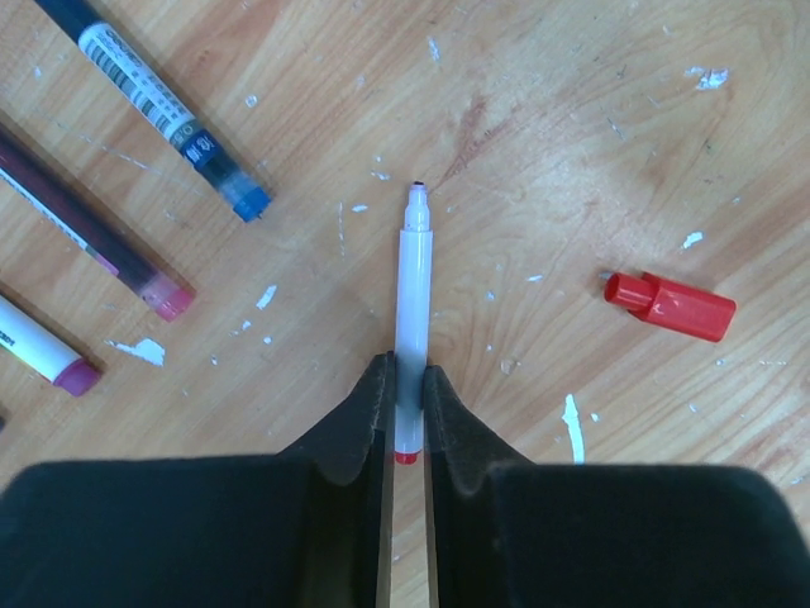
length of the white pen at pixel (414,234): 9 centimeters
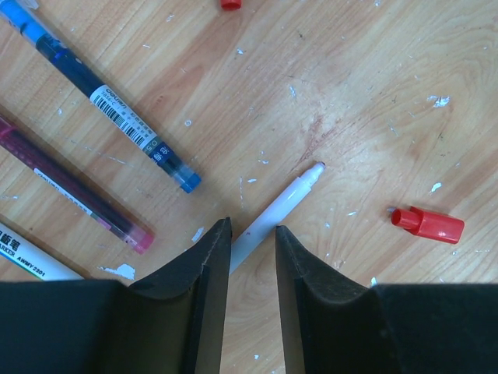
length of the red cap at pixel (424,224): 4 centimeters
